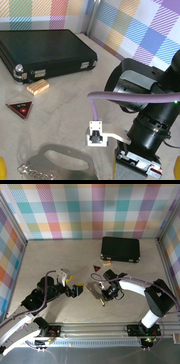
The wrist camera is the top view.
Robot, how far forward along the gripper's axis is the block at pixel <37, 86> from your fingertips? Use centimeters. No need to be exact. Format: JSON Answer: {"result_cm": 38}
L/R offset to the block at pixel <37, 86> from the tips? Use centimeters. No need to be exact. Format: JSON Count right as positive. Answer: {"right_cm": -14}
